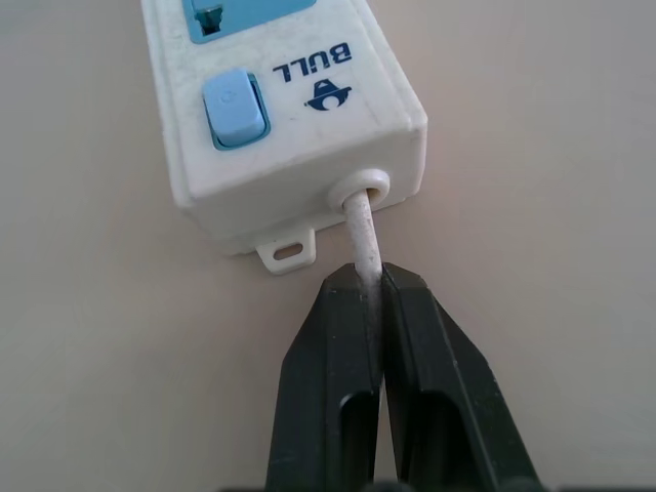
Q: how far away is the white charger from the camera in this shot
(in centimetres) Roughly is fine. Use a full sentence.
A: As far as I can tell, the white charger is 9 centimetres from the camera.
